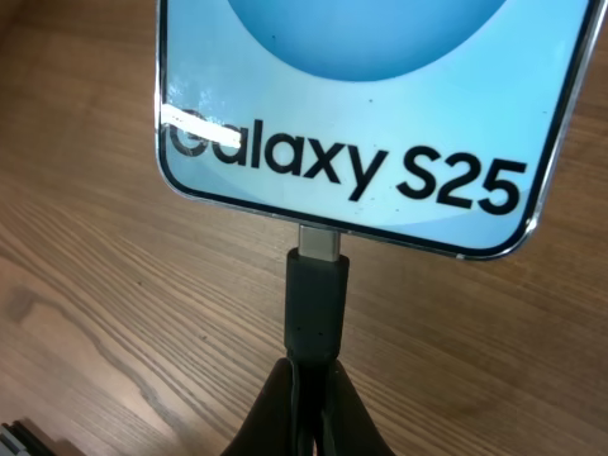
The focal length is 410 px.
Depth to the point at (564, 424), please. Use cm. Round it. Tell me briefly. From the viewpoint of this photo, the point at (564, 424) is 30 cm away.
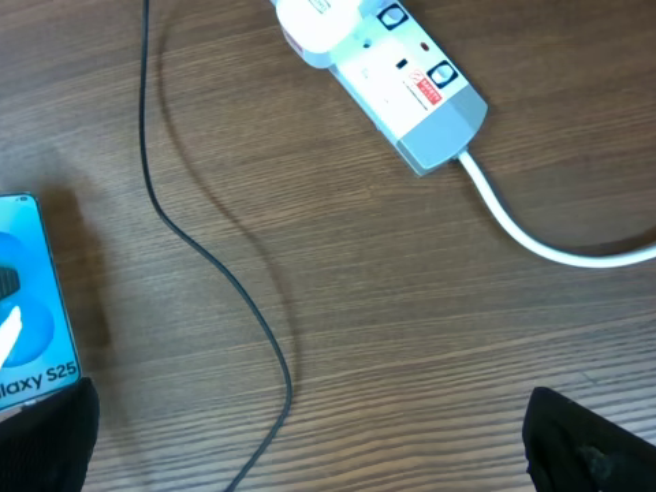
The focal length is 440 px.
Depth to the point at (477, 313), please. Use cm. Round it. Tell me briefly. From the viewpoint of this photo, the point at (477, 313) is 33 cm away.
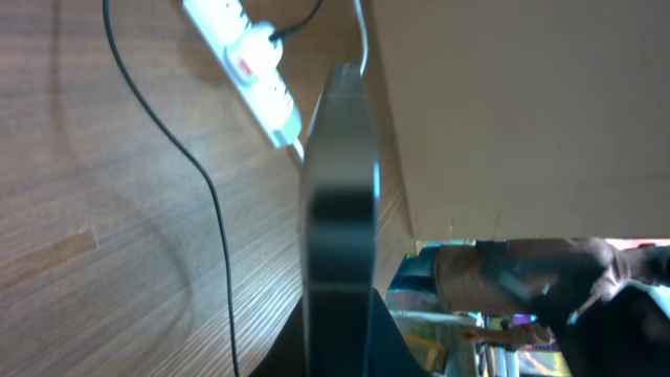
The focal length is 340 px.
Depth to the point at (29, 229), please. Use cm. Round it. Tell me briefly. From the viewpoint of this photo, the point at (29, 229) is 23 cm away.
